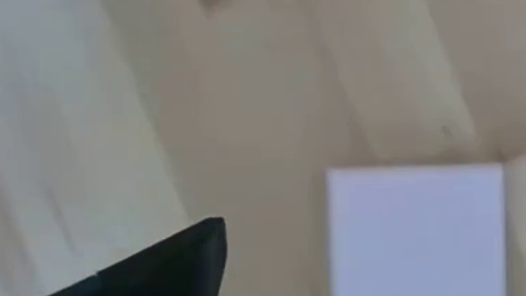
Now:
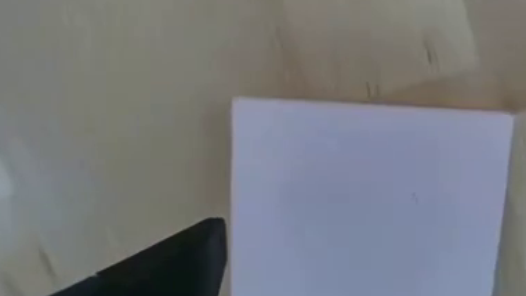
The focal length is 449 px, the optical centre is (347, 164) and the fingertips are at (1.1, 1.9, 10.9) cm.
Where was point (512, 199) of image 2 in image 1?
[511, 219]
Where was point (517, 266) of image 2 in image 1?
[520, 266]
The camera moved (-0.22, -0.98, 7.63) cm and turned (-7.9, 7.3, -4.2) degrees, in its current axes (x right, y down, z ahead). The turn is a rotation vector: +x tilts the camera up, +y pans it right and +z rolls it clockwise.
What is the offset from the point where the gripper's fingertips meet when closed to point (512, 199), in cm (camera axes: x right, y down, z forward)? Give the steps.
Same point in image 1: (511, 219)
Lens distortion: small
Corrected for the turn = (511, 219) rotated by (7.9, -7.3, 4.2) degrees = (446, 165)
Shift in x = 446 − 512 = -66 px
Pixels from centre = 446 − 347 = 99 px
Depth = (focal length × move right − pixels from centre × move ahead) / shift = (449 × (-0.22) − 99 × 7.63) / (-66) = (-98.78 − 755.37) / (-66) = -854.15 / (-66) = 12.9 cm
Right of the camera = (x − centre x) × depth / focal length = (512 − 347) × 12.9 / 449 = 4.7 cm
Down from the camera = (y − centre y) × depth / focal length = (199 − 164) × 12.9 / 449 = 1.0 cm
From the fingertips = (right, down, depth) − fingertips = (4.7, 1.0, 12.9) − (1.1, 1.9, 10.9) = (3.6, -0.9, 2.0) cm
Between the fingers? no
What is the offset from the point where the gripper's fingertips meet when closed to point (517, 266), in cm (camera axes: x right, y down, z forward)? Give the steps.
Same point in image 1: (520, 266)
Lens distortion: small
Corrected for the turn = (520, 266) rotated by (7.9, -7.3, 4.2) degrees = (449, 209)
Shift in x = 449 − 517 = -68 px
Pixels from centre = 449 − 347 = 102 px
Depth = (focal length × move right − pixels from centre × move ahead) / shift = (449 × (-0.22) − 102 × 7.63) / (-68) = (-98.78 − 778.26) / (-68) = -877.04 / (-68) = 12.9 cm
Right of the camera = (x − centre x) × depth / focal length = (517 − 347) × 12.9 / 449 = 4.9 cm
Down from the camera = (y − centre y) × depth / focal length = (266 − 164) × 12.9 / 449 = 2.9 cm
From the fingertips = (right, down, depth) − fingertips = (4.9, 2.9, 12.9) − (1.1, 1.9, 10.9) = (3.8, 1.0, 2.0) cm
Between the fingers? maybe
